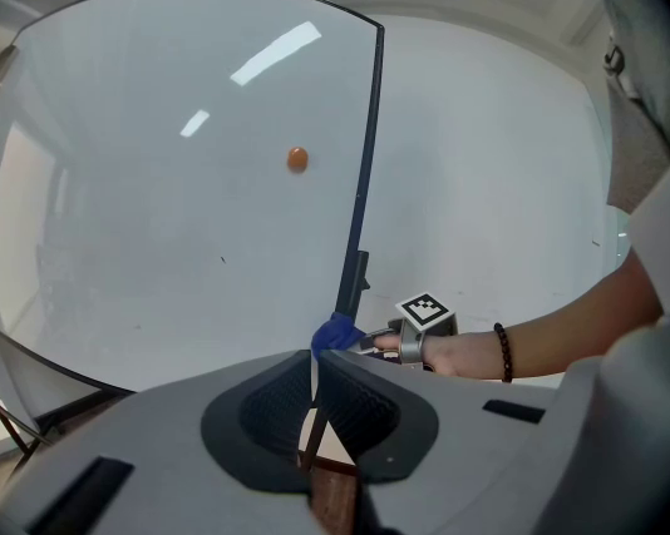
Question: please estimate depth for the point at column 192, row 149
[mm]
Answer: 189 mm

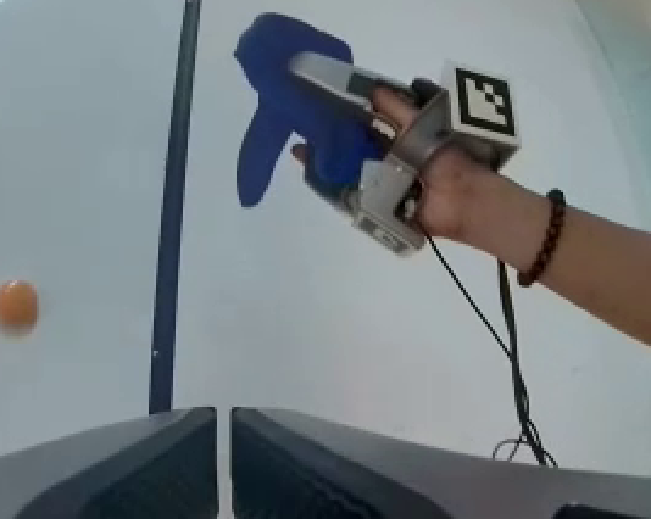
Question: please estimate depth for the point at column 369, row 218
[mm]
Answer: 294 mm

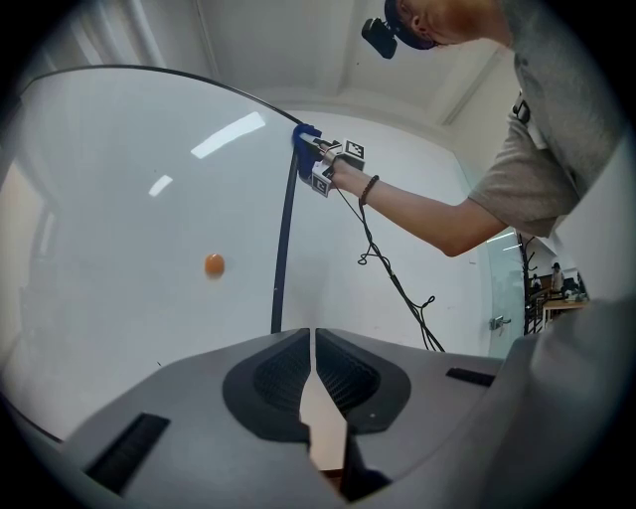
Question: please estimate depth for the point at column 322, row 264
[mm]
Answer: 677 mm

